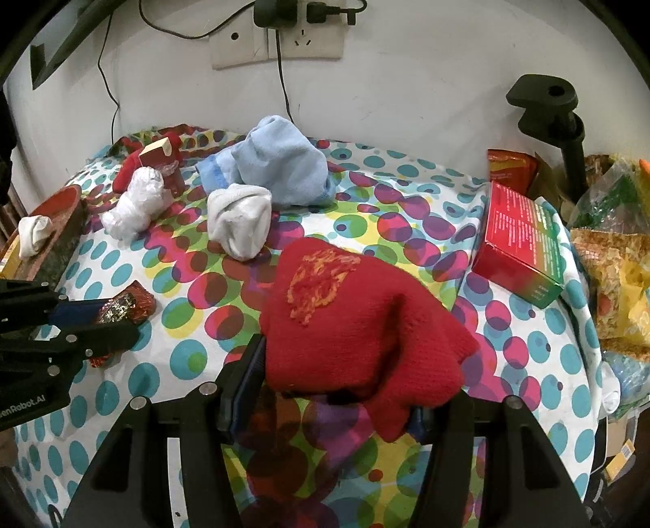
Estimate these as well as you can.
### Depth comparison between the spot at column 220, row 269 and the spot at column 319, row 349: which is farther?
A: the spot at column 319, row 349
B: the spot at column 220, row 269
B

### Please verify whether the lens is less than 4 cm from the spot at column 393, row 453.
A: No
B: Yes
A

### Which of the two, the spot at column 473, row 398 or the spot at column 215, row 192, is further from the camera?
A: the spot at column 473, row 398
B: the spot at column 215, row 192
B

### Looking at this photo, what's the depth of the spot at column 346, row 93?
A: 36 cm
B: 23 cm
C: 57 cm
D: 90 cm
B

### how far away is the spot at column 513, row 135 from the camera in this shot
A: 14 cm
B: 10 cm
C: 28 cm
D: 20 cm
D

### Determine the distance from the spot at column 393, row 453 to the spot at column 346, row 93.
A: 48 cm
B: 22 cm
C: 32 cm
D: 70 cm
C

